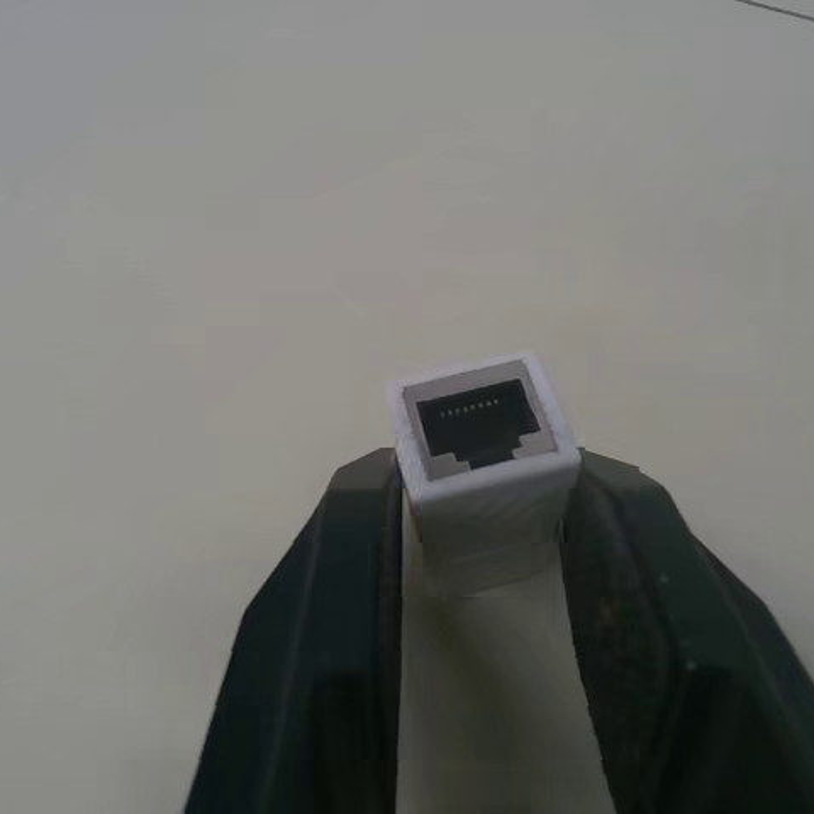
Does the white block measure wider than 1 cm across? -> yes
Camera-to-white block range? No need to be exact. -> 8 cm
